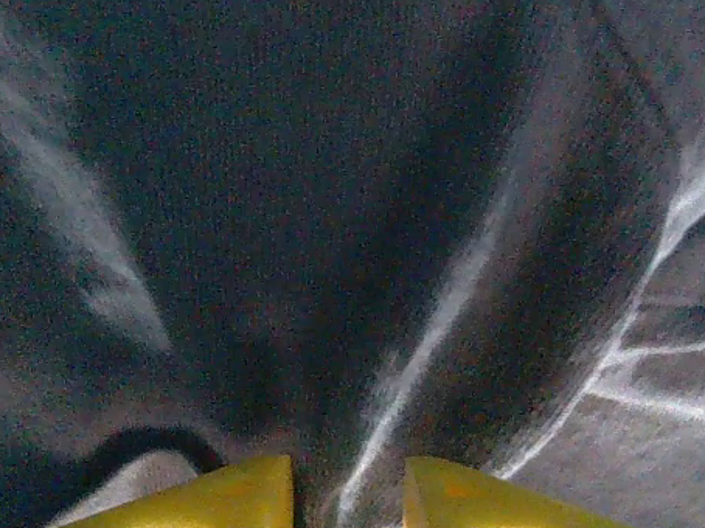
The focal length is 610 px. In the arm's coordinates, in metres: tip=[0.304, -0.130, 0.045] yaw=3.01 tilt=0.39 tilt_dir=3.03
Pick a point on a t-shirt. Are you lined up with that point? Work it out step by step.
T-shirt: pixel (309, 173)
Spot straight below the gripper: (318, 429)
Error right in the picture ≈ 0.002 m
Error up in the picture ≈ 0.044 m
Picture right, in the arm's axes = (cos(yaw), sin(yaw)) = (cos(3.01), sin(3.01)) = (-0.991, 0.131)
Picture up, in the arm's axes = (-sin(yaw), cos(yaw)) = (-0.131, -0.991)
Move = error right × picture right + error up × picture up = 0.002 × (-0.991, 0.131) + 0.044 × (-0.131, -0.991) = (-0.008, -0.043) m
Target = tip + move = (0.304, -0.130) + (-0.008, -0.043) = (0.296, -0.173) m
Distance to move = √((-0.008)² + (-0.043)²) = 0.044 m
Lined up (within 0.02 m)? 0.044 ≥ 0.02, so no
